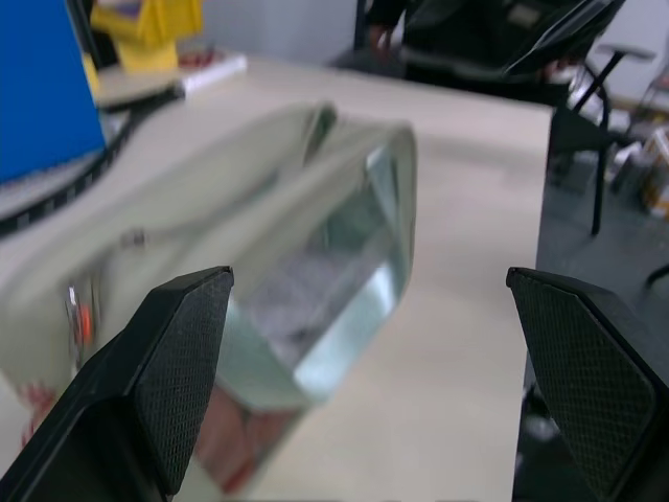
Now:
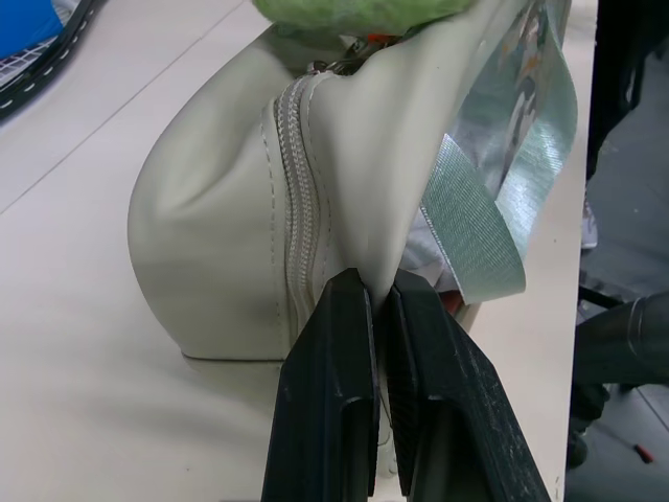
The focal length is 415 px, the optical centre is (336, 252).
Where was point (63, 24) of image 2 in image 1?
[105, 140]
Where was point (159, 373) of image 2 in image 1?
hidden
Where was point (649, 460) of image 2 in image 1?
out of view
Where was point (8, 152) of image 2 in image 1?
[44, 246]
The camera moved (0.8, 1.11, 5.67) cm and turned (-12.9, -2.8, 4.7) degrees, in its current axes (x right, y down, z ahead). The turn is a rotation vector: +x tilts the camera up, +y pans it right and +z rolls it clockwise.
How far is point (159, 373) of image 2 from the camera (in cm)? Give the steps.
Same point in image 1: hidden, so can't triangulate
Estimated depth: about 20.9 cm
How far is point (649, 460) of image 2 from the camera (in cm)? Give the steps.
Same point in image 1: out of view, so can't triangulate
Estimated depth: about 84.6 cm
